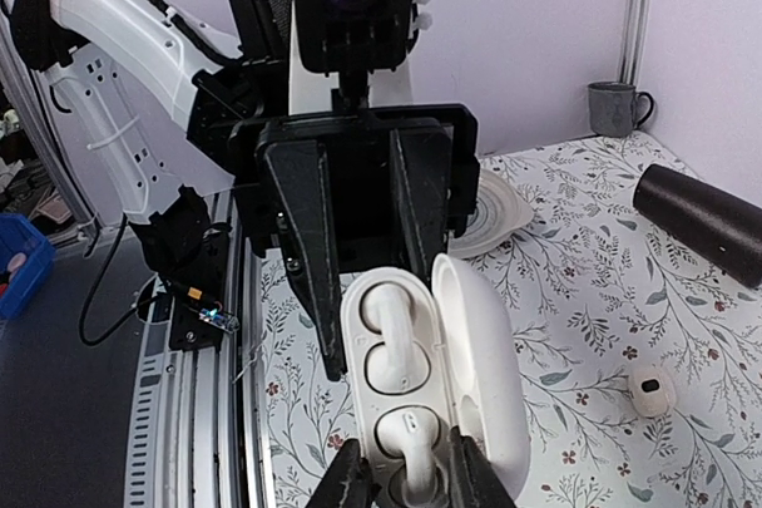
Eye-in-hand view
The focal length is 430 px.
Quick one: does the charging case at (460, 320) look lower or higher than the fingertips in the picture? higher
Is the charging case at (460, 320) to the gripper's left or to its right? right
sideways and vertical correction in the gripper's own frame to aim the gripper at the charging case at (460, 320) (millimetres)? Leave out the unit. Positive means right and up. 11, 32
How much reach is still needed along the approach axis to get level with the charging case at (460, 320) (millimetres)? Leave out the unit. 12
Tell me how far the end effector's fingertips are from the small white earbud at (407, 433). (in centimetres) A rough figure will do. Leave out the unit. 1
